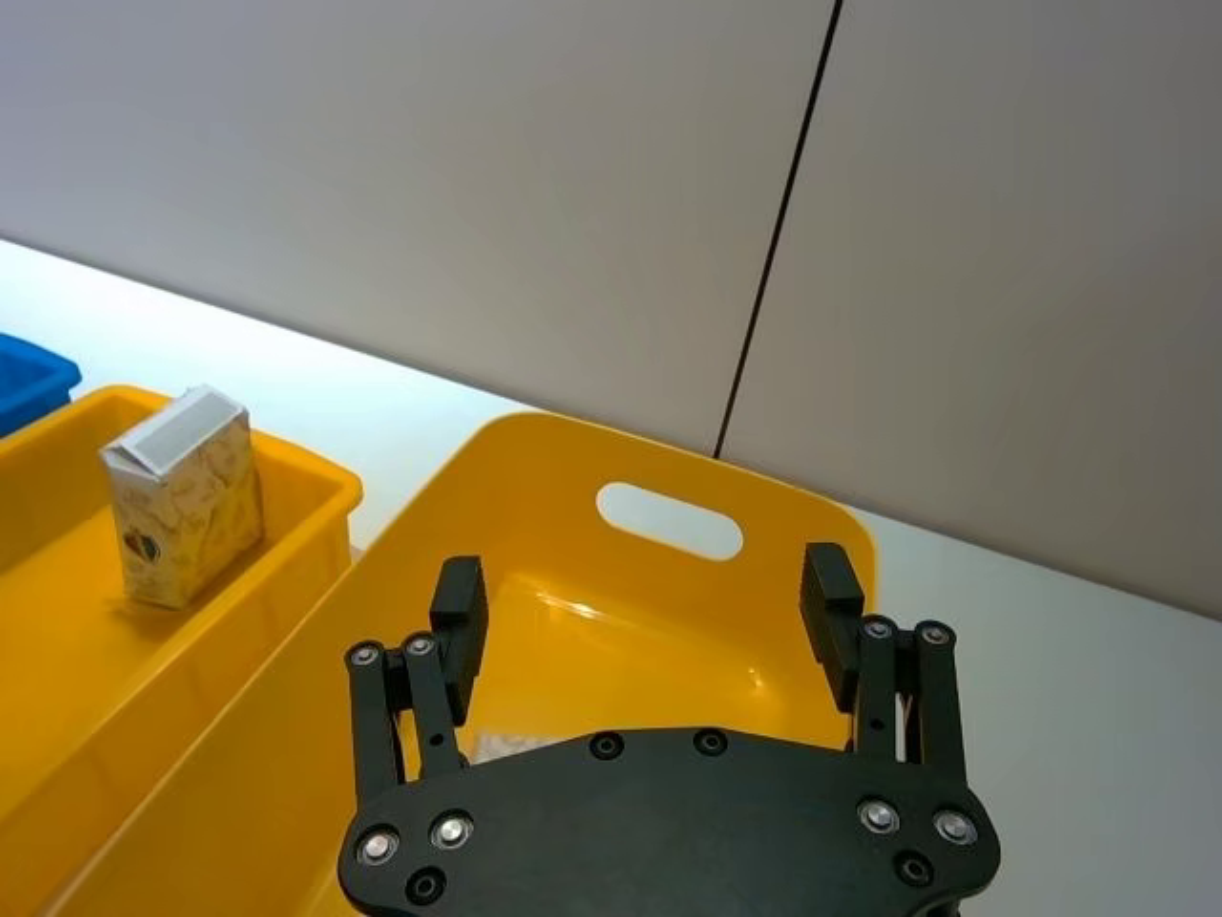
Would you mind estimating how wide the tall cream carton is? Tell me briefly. Around 0.071 m across.
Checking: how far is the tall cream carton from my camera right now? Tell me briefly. The camera is 0.355 m from the tall cream carton.
